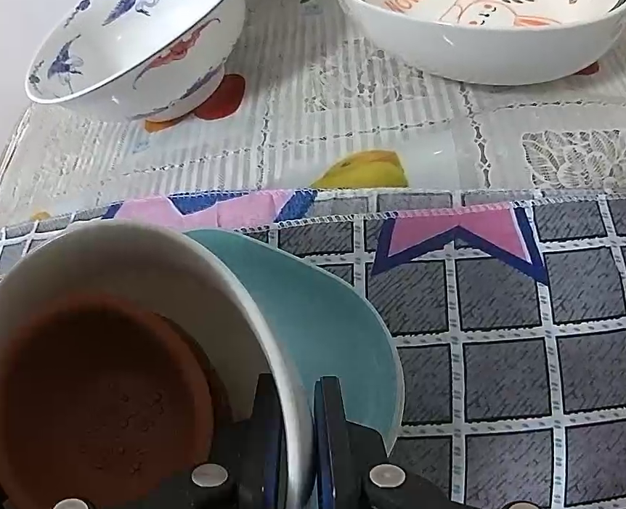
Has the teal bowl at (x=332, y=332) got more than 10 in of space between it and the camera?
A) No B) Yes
A)
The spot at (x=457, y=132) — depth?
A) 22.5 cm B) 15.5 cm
A)
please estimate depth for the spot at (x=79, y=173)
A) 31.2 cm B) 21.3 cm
A)
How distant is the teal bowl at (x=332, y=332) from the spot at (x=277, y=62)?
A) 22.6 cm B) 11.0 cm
A)
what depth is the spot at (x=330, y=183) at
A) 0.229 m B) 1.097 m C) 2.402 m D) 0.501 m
A)
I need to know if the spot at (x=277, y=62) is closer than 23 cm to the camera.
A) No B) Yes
A)
